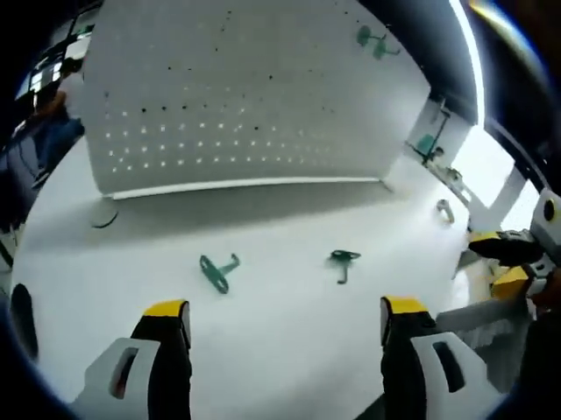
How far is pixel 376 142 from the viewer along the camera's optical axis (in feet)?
1.288

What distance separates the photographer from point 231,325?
0.146 metres

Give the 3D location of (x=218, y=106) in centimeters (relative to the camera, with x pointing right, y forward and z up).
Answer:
(-8.0, 19.5, 13.5)

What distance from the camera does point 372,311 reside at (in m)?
0.194

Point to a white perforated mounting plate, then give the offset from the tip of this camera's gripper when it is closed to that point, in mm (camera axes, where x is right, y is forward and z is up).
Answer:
(245, 105), offset (-46, 87, 193)

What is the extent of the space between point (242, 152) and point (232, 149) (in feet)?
0.056

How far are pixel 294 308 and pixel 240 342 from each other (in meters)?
0.068

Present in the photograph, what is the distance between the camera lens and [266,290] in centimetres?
18.4

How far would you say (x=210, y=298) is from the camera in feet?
0.520

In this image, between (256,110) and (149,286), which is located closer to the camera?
(149,286)

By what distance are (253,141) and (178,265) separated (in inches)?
7.73

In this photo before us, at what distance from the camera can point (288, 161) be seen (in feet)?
1.044

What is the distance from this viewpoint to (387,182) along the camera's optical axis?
557 mm

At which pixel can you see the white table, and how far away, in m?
[280, 350], 0.139 m

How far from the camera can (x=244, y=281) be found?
184mm

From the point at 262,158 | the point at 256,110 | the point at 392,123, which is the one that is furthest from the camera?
the point at 392,123

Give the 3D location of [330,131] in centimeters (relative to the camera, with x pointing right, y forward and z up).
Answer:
(8.6, 30.9, 15.0)

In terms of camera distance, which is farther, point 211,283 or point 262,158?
point 262,158

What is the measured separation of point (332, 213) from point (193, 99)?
0.281 m
